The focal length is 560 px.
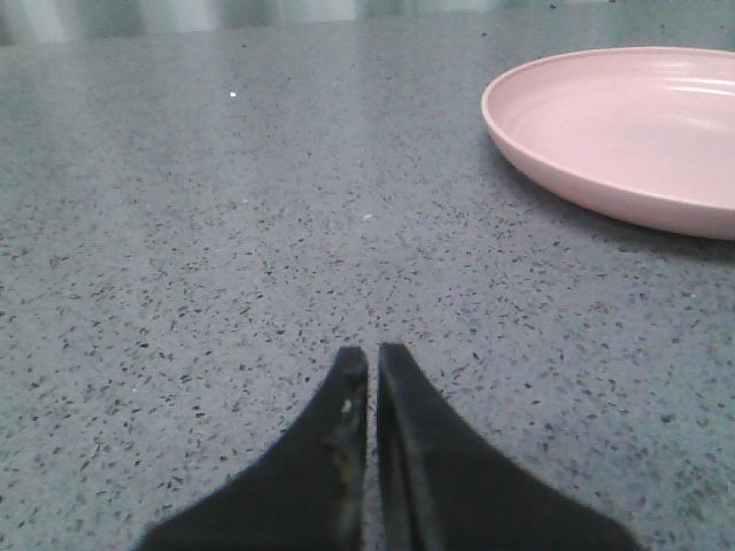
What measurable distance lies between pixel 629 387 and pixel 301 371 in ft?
0.323

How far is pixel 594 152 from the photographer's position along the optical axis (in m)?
0.290

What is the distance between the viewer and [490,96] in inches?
11.71

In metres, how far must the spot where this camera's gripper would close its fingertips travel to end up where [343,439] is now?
0.041

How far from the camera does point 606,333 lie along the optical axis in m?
0.186

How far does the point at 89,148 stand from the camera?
33.9 cm

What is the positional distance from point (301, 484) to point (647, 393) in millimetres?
134

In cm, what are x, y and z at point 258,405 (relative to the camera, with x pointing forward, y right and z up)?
(16.9, -3.3, -4.6)

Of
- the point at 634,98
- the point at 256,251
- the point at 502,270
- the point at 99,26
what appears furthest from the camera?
the point at 99,26

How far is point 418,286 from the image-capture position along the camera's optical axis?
0.212 m

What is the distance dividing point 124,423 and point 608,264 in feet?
0.575

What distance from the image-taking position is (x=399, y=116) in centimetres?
35.5

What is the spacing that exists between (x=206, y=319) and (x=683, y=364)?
0.157 metres

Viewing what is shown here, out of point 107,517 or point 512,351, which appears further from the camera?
point 512,351

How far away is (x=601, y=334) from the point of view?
0.609ft

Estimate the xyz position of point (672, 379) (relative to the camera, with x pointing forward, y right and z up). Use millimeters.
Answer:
(169, 90, -37)

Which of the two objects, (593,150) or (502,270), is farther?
(593,150)

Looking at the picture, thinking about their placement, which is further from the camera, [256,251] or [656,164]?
[656,164]

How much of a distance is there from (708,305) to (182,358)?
178 mm

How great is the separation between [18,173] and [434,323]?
255 mm

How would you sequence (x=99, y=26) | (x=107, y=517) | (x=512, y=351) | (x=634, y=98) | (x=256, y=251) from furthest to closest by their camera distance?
(x=99, y=26), (x=634, y=98), (x=256, y=251), (x=512, y=351), (x=107, y=517)

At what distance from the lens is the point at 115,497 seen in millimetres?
147

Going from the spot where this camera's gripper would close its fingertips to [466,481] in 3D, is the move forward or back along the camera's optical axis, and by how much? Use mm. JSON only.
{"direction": "back", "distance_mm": 51}

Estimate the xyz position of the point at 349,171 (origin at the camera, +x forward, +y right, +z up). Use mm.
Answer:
(295, -10, 42)

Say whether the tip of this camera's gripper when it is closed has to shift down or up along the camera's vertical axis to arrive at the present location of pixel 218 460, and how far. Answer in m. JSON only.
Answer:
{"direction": "down", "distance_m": 0.023}

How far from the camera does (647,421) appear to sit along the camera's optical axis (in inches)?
6.17

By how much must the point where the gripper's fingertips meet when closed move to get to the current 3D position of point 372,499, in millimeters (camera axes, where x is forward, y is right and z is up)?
(28, 2, -30)
